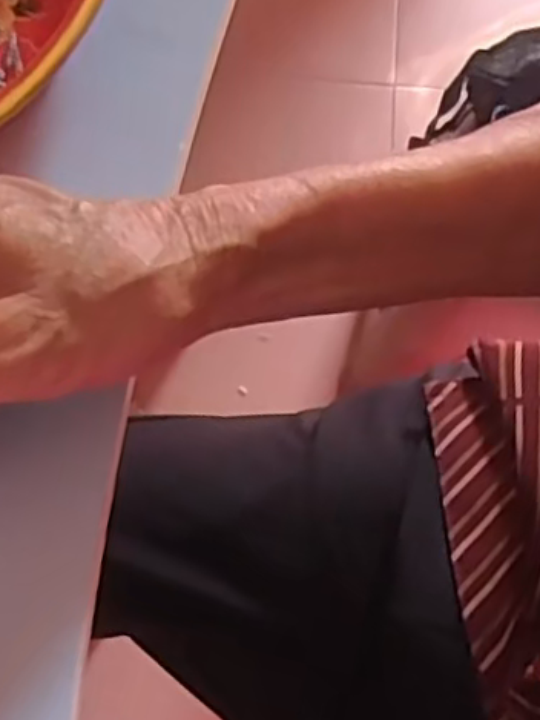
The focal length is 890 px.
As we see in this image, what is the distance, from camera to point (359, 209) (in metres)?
0.261

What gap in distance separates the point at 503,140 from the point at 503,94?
1.717ft

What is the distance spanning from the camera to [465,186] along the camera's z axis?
272 mm

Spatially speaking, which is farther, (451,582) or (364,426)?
(364,426)

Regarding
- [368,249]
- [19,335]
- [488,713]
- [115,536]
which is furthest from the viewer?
[115,536]

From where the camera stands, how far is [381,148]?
119.6 centimetres

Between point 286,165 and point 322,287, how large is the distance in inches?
37.22

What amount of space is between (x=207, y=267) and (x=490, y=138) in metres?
0.102

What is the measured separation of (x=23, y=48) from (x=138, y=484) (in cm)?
19.0

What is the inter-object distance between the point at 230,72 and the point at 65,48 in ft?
2.991

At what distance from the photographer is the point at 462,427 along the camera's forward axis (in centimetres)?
41.5

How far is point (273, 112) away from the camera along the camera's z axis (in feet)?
3.834

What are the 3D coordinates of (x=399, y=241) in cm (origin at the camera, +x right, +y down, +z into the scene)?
(3.8, -3.5, 27.4)

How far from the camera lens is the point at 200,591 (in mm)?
404

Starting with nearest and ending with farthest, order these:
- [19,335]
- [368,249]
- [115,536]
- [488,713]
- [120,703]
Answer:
[19,335], [368,249], [488,713], [115,536], [120,703]

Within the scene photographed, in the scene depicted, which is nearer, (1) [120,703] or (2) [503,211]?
(2) [503,211]

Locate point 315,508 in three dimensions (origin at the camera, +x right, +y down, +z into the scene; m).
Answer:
(0.021, 0.068, 0.406)

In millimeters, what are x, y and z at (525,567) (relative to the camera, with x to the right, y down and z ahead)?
(109, 89, 382)

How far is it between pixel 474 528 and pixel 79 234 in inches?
9.50

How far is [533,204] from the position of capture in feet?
0.928

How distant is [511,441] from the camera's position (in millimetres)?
402

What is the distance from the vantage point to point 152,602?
1.338 ft

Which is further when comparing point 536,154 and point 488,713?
point 488,713
